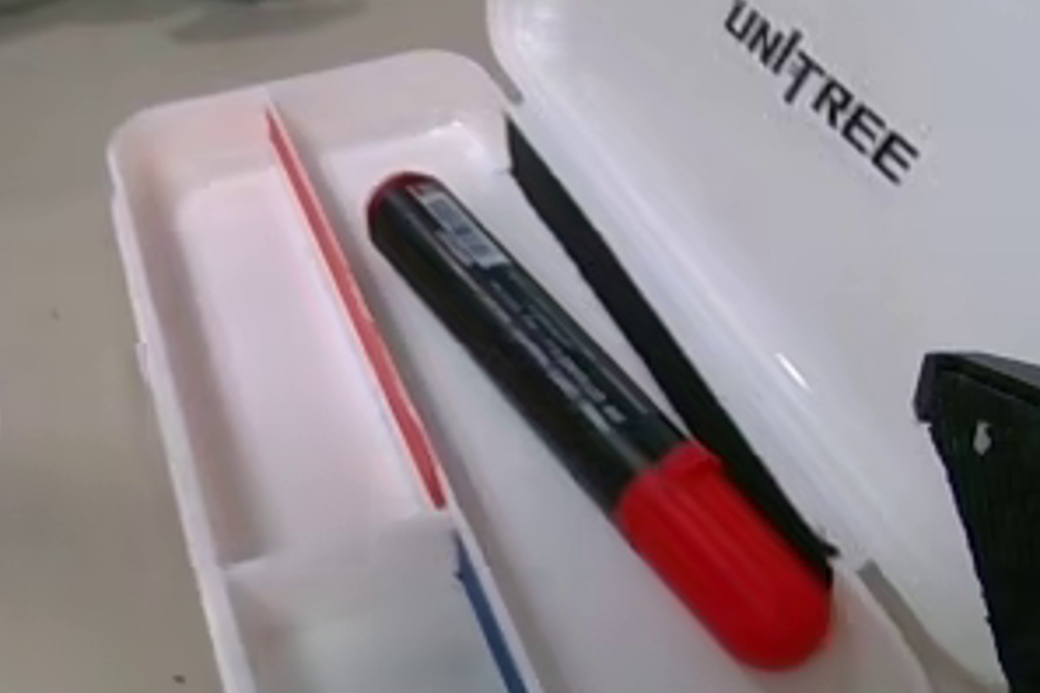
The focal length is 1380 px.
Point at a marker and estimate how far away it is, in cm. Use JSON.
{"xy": [758, 593], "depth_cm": 18.8}
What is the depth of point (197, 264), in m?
0.28
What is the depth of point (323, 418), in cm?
24.1
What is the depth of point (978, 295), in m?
0.18
